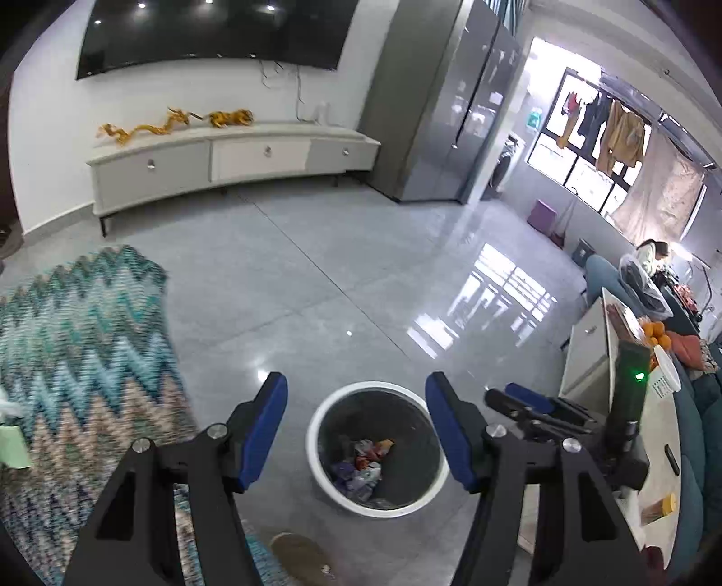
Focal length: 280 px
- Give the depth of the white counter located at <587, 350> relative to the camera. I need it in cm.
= 77.5
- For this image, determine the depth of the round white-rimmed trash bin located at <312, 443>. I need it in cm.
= 38.9
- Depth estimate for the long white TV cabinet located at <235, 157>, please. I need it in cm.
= 119.9
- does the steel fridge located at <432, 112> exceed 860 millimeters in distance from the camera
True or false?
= true
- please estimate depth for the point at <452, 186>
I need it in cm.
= 219.3
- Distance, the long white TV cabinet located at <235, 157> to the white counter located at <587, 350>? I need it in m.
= 1.832
